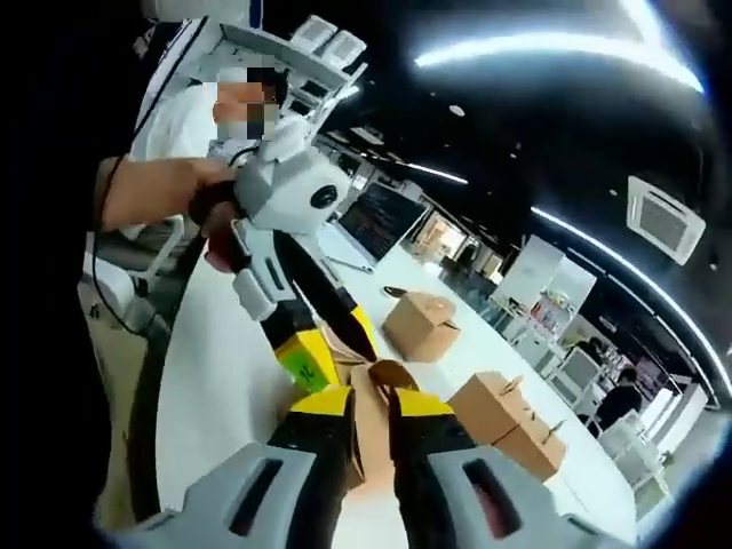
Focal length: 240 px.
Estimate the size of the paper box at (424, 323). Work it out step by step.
True size ≈ 13.2 cm
Edge pixels: (397, 350), (448, 300)
Apparent size = √((448 - 397)² + (350 - 300)²) = 71 px
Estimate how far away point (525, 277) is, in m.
4.278
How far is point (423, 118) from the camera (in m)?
3.366
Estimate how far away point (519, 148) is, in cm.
245.4
